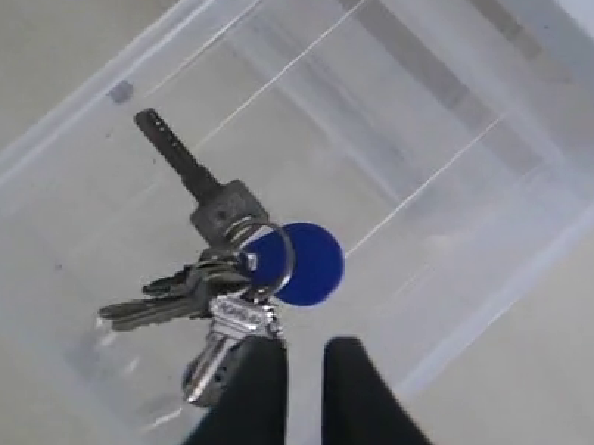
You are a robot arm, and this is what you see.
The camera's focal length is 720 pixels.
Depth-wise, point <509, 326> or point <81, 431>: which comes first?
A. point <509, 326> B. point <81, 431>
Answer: B
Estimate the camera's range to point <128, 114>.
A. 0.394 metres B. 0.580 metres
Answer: A
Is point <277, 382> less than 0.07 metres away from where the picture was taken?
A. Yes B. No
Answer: B
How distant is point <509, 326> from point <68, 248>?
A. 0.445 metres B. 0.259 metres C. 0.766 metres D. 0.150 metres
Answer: B
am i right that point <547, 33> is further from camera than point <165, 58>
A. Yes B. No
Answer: B
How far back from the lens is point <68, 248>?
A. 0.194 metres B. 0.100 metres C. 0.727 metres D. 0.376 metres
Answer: D
